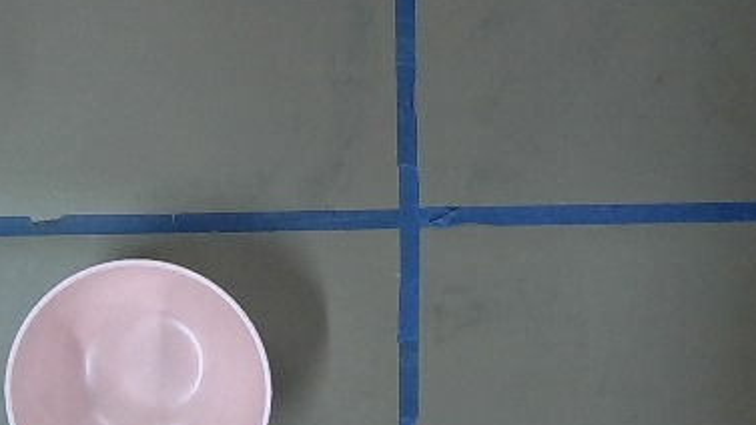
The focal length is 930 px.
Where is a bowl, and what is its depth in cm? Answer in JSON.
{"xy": [139, 387], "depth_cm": 46.5}
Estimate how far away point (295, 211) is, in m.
0.462
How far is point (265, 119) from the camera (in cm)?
45.9
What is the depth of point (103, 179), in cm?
46.2
